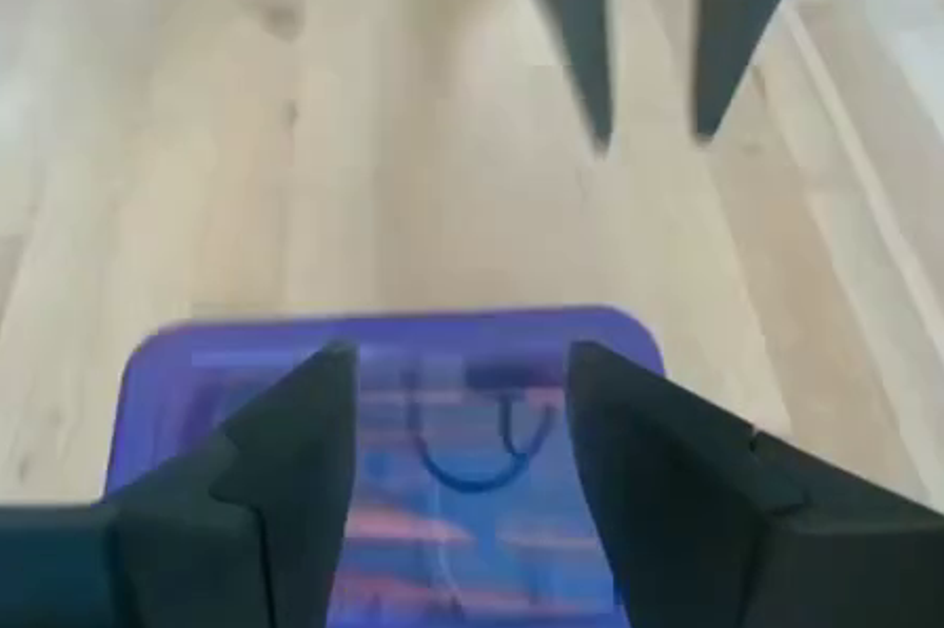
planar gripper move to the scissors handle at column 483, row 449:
27 mm right, then 122 mm down
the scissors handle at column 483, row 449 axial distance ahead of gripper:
161 mm
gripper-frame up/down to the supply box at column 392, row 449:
121 mm down
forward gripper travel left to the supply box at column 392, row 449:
161 mm
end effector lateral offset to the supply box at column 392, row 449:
13 mm left
